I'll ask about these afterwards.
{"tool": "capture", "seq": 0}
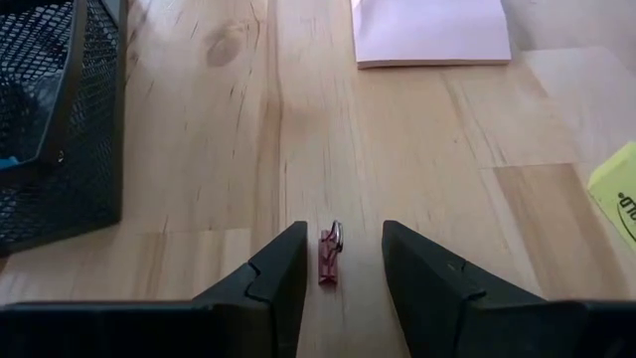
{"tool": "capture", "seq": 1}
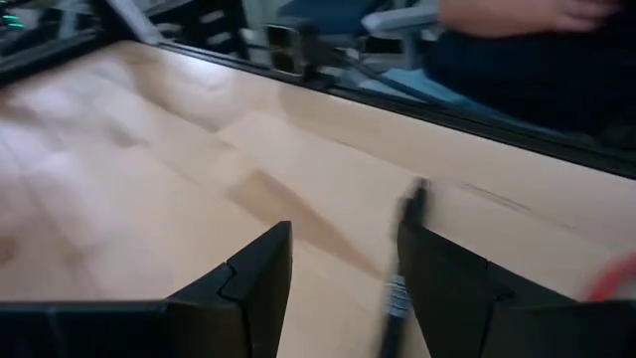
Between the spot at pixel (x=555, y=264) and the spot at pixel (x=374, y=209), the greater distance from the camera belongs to the spot at pixel (x=374, y=209).
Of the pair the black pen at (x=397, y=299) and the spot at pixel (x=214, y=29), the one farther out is the spot at pixel (x=214, y=29).
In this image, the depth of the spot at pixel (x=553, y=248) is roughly 14.8 centimeters.
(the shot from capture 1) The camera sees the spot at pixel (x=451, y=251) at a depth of 8.1 centimeters.
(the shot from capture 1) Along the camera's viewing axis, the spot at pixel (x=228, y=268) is 7.1 centimeters out.
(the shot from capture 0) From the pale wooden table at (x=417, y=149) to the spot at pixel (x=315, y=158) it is 4.3 centimeters.
